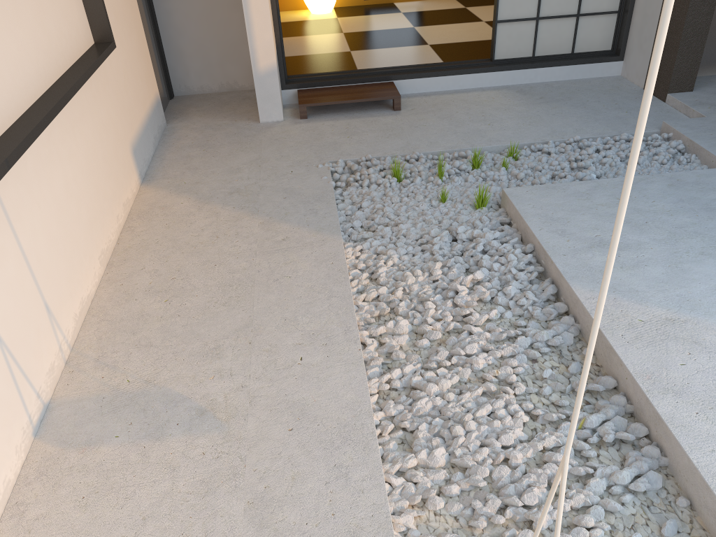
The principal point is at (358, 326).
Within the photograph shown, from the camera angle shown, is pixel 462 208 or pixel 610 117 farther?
pixel 610 117

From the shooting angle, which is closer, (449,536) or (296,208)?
(449,536)

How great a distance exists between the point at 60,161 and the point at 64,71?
40 cm

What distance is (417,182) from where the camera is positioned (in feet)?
11.0

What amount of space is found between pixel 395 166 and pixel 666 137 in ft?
5.44

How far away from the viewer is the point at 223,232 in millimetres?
3000

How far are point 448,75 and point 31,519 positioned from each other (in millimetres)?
4015

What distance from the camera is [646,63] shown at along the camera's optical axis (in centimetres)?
431

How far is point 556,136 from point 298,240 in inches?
73.8

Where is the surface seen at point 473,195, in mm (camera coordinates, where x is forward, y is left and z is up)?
(3188, -598, 679)

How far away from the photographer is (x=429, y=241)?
2.86 meters

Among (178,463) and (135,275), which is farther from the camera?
(135,275)

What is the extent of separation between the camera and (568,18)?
14.7 ft

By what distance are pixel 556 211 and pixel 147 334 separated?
189 centimetres

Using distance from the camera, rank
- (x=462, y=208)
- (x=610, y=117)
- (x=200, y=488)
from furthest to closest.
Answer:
(x=610, y=117), (x=462, y=208), (x=200, y=488)

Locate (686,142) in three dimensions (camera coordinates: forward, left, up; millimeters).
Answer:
(3500, -1865, 1046)

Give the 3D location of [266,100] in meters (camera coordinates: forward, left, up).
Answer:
(4.16, 0.61, 1.52)

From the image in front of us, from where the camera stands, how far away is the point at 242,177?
11.6ft

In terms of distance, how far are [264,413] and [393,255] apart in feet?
3.53

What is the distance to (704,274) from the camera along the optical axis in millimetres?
2392

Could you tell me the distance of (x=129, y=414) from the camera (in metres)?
2.03

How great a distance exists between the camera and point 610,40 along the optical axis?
462cm

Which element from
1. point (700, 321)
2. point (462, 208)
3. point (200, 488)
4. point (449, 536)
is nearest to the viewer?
point (449, 536)
